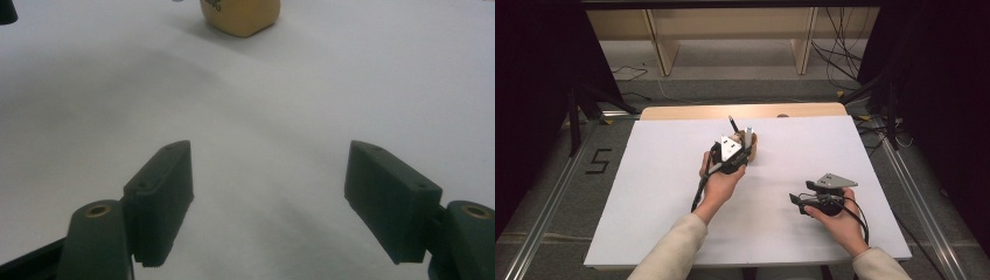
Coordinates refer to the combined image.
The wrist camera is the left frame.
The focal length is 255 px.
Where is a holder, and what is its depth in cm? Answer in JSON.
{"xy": [241, 16], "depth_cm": 23.3}
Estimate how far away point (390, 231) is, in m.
0.073
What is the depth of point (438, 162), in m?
0.147
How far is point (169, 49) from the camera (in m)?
0.249
